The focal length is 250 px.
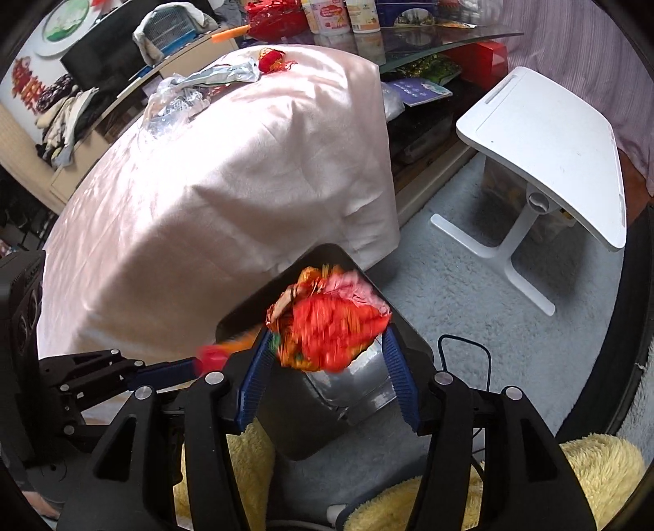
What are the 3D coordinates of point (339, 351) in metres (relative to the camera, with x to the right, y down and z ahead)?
(0.005, 0.034, 0.101)

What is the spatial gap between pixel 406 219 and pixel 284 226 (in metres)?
0.376

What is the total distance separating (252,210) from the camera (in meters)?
0.225

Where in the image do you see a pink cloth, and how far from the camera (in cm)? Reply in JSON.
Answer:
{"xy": [229, 192], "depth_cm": 20.0}

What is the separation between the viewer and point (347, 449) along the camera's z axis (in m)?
0.388

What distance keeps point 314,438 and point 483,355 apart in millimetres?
371

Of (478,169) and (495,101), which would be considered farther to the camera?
(478,169)

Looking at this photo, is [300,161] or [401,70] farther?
[401,70]

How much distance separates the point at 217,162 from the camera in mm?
184

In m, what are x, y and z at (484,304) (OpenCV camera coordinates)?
(0.326, 0.074, 0.439)

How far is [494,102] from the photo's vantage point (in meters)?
0.321

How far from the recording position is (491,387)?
0.370m

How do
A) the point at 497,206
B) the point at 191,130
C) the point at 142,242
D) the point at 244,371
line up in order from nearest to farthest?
the point at 244,371, the point at 142,242, the point at 191,130, the point at 497,206

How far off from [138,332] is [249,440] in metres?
0.277

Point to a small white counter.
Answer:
[548, 151]

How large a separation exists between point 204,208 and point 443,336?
453mm

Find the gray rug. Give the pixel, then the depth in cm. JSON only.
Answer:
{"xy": [470, 294], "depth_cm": 45.7}

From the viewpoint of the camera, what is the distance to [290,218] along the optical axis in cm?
25.7

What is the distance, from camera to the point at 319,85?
0.644ft

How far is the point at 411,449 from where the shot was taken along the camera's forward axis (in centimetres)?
36.2
